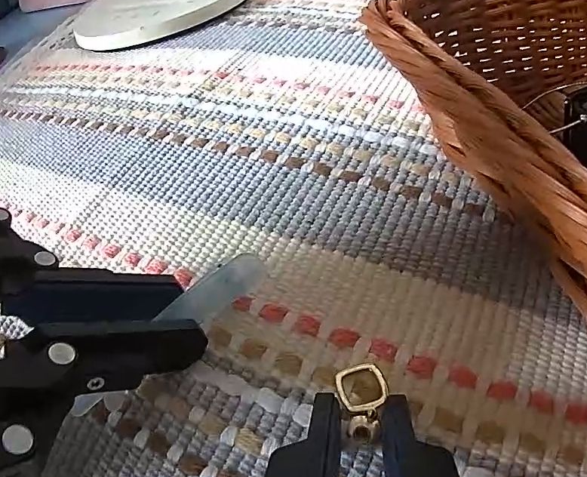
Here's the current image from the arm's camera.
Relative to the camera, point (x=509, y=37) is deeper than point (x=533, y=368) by 5.3 cm.
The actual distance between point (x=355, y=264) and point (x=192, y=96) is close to 14.4 cm.
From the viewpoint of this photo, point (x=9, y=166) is 23.9 cm away.
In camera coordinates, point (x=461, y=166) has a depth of 17.3 cm.
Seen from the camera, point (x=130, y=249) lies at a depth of 18.0 cm.
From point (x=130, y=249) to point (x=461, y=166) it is 13.6 cm.
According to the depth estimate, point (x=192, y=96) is 24.4 cm from the camera.
